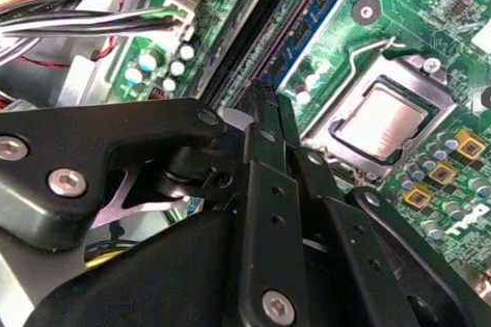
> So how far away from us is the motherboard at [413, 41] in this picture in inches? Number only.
6.9
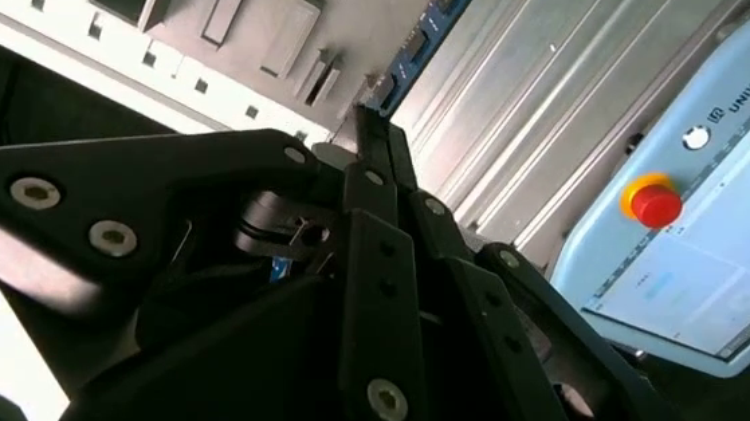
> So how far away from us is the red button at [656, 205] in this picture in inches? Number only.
13.7
